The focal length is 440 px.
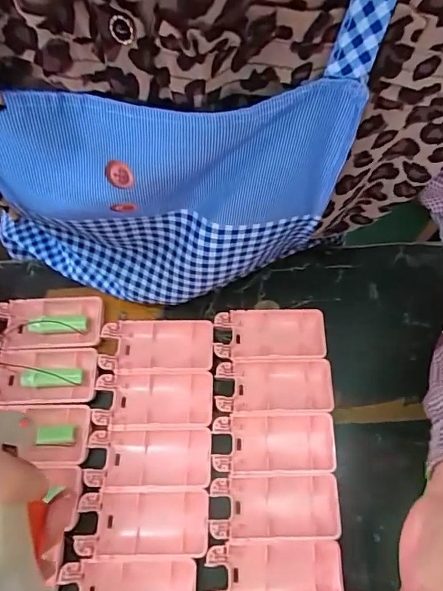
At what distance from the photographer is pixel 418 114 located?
24.0 centimetres

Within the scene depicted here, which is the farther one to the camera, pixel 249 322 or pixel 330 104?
pixel 249 322

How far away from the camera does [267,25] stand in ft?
0.665

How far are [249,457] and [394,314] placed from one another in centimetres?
18.3

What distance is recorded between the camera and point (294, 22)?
201 mm

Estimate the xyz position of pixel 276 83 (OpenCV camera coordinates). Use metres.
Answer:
(0.028, -0.106, 0.224)

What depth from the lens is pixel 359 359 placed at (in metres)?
0.383

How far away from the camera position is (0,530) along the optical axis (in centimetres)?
23.0

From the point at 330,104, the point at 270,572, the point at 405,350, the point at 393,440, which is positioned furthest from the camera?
the point at 405,350

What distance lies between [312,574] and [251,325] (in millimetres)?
195

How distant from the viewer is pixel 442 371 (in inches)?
10.38

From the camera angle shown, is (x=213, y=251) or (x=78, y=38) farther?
(x=213, y=251)

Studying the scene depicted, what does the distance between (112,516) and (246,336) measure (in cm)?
17.6

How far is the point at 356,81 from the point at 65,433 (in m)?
0.311

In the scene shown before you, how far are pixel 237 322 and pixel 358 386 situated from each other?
0.119 metres

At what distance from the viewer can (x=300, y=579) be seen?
0.994 ft

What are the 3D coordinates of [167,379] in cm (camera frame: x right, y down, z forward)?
(-4.4, 7.0, 36.8)

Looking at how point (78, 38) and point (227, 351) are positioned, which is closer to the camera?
point (78, 38)

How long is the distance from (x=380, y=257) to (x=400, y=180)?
142 millimetres

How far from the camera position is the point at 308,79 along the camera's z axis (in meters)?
0.220

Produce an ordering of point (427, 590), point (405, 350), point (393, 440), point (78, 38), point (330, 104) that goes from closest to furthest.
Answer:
point (427, 590) < point (78, 38) < point (330, 104) < point (393, 440) < point (405, 350)

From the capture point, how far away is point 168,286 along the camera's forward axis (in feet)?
1.197

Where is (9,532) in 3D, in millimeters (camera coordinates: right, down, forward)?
(-110, 124, 233)
